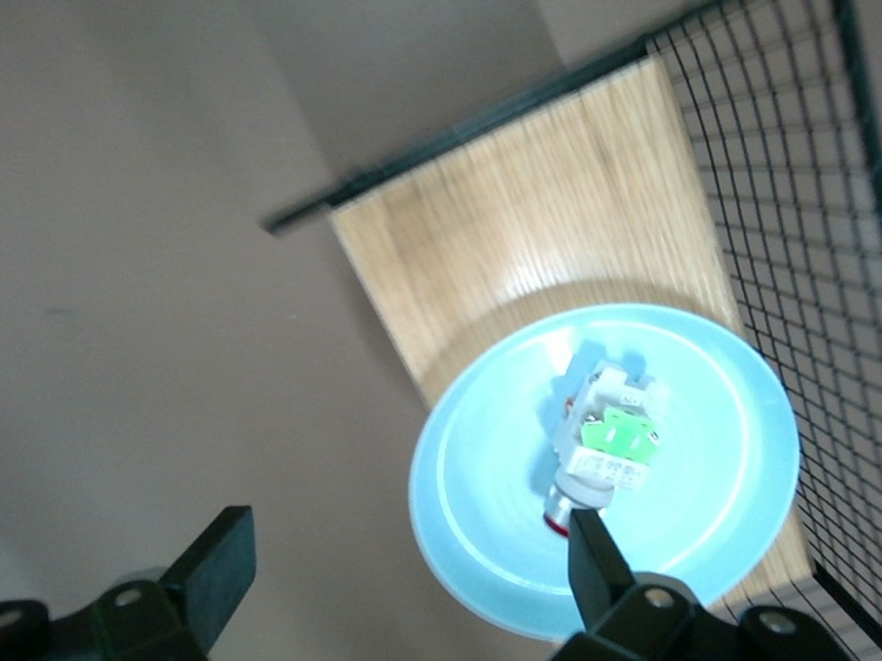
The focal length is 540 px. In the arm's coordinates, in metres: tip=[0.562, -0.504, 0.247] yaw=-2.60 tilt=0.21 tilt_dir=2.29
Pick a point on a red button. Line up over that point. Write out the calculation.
Red button: pixel (601, 448)
Where the gripper would land: (418, 322)
Gap right in the picture ≈ 0.081 m
Gap up in the picture ≈ -0.008 m
Picture right, in the arm's axes = (cos(yaw), sin(yaw)) = (cos(-2.60), sin(-2.60)) = (-0.857, -0.516)
Picture up, in the arm's axes = (-sin(yaw), cos(yaw)) = (0.516, -0.857)
Move = gap right × picture right + gap up × picture up = 0.081 × (-0.857, -0.516) + (-0.008) × (0.516, -0.857) = (-0.074, -0.035) m
Goal = tip + move = (0.562, -0.504) + (-0.074, -0.035) = (0.488, -0.539) m
Length of the move = √((-0.074)² + (-0.035)²) = 0.082 m
Lined up before moving (within 0.02 m)? 0.082 ≥ 0.02, so no
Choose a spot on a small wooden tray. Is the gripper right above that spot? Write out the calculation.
Small wooden tray: pixel (525, 207)
Where the gripper would land: (418, 322)
Gap right in the picture ≈ 0.051 m
Gap up in the picture ≈ 0.093 m
Picture right, in the arm's axes = (cos(yaw), sin(yaw)) = (cos(-2.60), sin(-2.60)) = (-0.857, -0.516)
Picture up, in the arm's axes = (-sin(yaw), cos(yaw)) = (0.516, -0.857)
Move = gap right × picture right + gap up × picture up = 0.051 × (-0.857, -0.516) + 0.093 × (0.516, -0.857) = (0.004, -0.106) m
Goal = tip + move = (0.562, -0.504) + (0.004, -0.106) = (0.566, -0.610) m
Length of the move = √(0.004² + (-0.106)²) = 0.106 m
Lined up (within 0.02 m)? 0.106 ≥ 0.02, so no
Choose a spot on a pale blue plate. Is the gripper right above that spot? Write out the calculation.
Pale blue plate: pixel (722, 462)
Where the gripper would land: (418, 322)
Gap right in the picture ≈ 0.153 m
Gap up in the picture ≈ -0.034 m
Picture right, in the arm's axes = (cos(yaw), sin(yaw)) = (cos(-2.60), sin(-2.60)) = (-0.857, -0.516)
Picture up, in the arm's axes = (-sin(yaw), cos(yaw)) = (0.516, -0.857)
Move = gap right × picture right + gap up × picture up = 0.153 × (-0.857, -0.516) + (-0.034) × (0.516, -0.857) = (-0.149, -0.050) m
Goal = tip + move = (0.562, -0.504) + (-0.149, -0.050) = (0.413, -0.554) m
Length of the move = √((-0.149)² + (-0.050)²) = 0.157 m
Lined up (within 0.02 m)? 0.157 ≥ 0.02, so no
